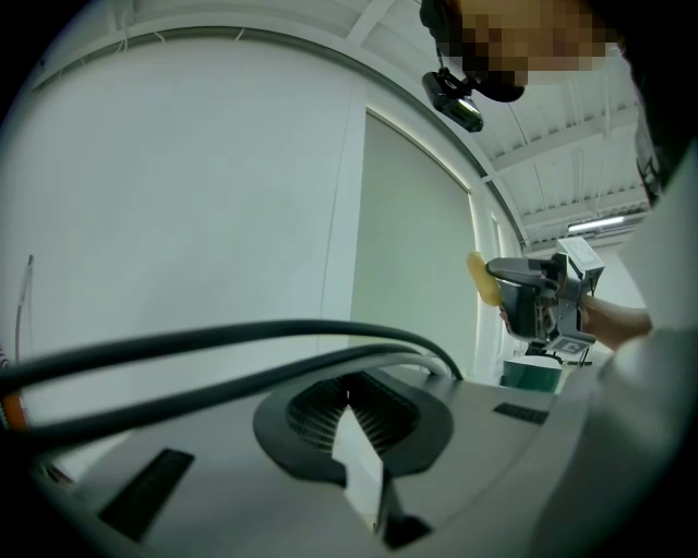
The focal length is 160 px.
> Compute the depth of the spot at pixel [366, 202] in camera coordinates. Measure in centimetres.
about 79.1 centimetres
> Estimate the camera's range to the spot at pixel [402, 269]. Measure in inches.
about 34.1 inches
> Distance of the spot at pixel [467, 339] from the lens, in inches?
about 48.0 inches
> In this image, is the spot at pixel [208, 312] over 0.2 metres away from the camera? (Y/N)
Y
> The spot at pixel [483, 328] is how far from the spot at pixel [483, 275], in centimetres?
about 162.4 centimetres
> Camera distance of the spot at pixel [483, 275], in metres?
about 0.209 metres
